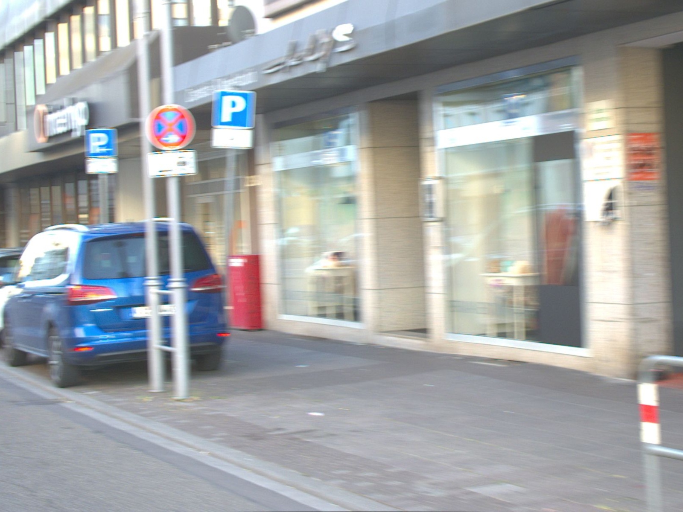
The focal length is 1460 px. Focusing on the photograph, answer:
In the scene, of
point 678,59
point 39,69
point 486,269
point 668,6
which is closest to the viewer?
point 668,6

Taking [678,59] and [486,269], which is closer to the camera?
[678,59]

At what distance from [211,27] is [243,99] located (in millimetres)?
5714

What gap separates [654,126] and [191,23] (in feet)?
35.1

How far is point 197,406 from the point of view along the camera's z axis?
1310 cm

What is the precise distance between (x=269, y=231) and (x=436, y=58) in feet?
21.7

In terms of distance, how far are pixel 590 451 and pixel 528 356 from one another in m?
5.19

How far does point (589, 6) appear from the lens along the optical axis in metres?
11.7

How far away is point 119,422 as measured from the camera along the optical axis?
41.3 ft

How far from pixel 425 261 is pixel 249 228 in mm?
9559

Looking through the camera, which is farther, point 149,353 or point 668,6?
point 149,353

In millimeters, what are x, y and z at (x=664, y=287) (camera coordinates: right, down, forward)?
(2874, 277, 13013)

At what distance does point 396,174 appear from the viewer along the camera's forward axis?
17972 millimetres

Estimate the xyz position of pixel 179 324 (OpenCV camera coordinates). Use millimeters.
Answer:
(-1699, 709, 15402)

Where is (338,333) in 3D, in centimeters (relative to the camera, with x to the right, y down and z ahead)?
(-4, 103, 1946)

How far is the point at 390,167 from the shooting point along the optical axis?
1794 centimetres

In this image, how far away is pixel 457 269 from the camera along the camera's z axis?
16.2 meters

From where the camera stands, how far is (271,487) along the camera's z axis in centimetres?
908

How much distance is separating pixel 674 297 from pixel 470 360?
2697 millimetres

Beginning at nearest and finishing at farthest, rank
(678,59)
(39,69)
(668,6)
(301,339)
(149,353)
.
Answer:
(668,6) < (678,59) < (149,353) < (301,339) < (39,69)

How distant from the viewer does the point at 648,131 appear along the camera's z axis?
12.9m

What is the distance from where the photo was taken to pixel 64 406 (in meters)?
13.8

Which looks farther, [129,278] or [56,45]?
[56,45]
